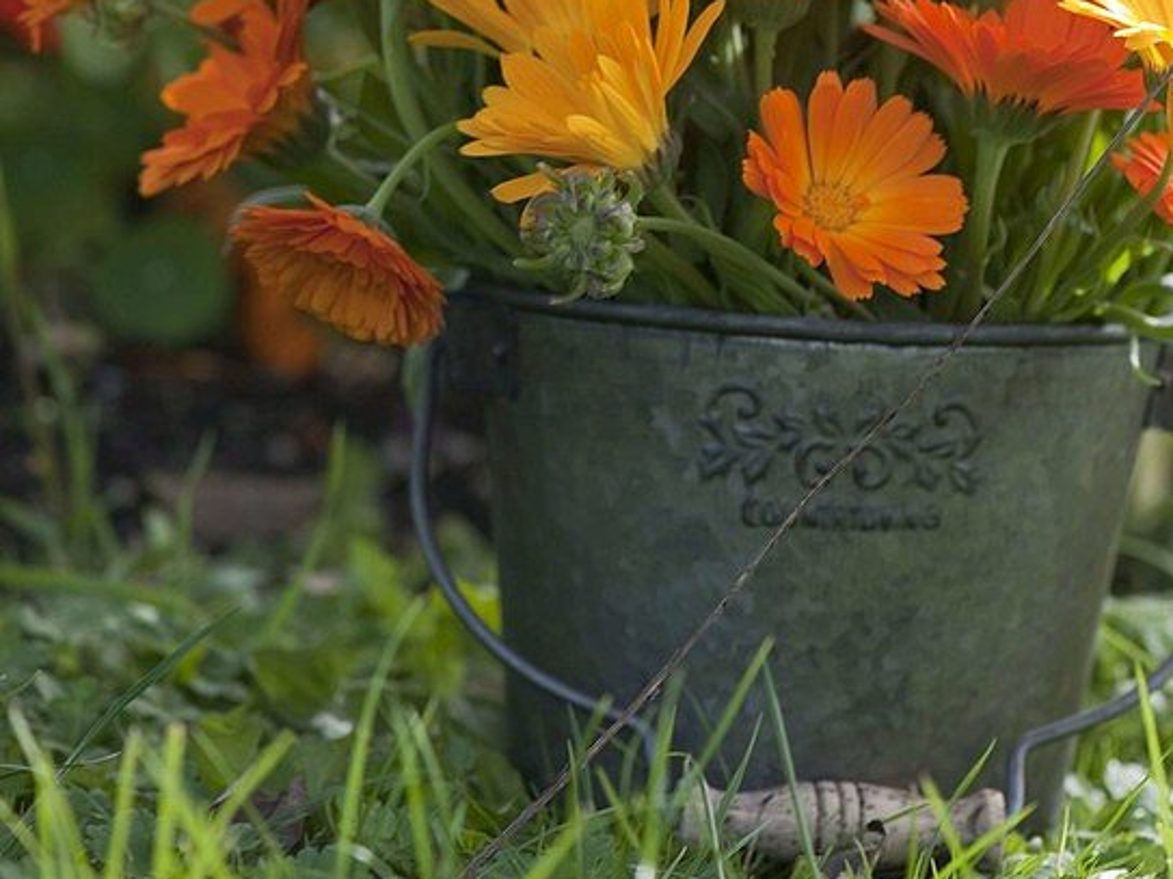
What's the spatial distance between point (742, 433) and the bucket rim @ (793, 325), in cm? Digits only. 3.2
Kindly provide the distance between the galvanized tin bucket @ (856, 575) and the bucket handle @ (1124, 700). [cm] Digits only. 7.8
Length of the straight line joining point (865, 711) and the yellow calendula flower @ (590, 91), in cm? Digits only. 17.3
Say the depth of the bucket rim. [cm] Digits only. 88.0
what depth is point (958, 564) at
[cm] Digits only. 91.4
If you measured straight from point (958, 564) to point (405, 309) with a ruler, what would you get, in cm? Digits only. 14.9
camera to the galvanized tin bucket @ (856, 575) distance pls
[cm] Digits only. 90.7
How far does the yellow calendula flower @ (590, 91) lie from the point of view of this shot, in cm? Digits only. 84.7
